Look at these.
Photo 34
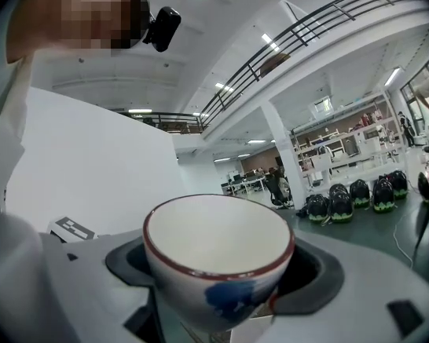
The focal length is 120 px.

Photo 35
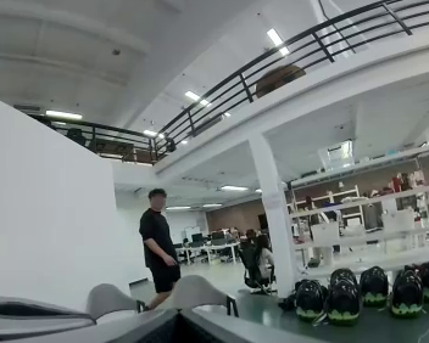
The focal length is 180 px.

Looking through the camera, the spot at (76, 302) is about 3.0 feet away.
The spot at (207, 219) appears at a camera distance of 25.8 feet.
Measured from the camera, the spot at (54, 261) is 3.0 feet away.
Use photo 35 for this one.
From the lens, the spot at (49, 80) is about 13.2 feet away.
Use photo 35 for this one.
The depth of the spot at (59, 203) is 3.8 feet.
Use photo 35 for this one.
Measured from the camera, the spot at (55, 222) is 3.5 feet away.
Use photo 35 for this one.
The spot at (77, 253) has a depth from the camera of 3.7 feet.
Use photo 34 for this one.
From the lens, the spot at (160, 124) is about 11.6 feet away.
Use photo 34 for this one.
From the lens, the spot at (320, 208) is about 4.2 feet away.
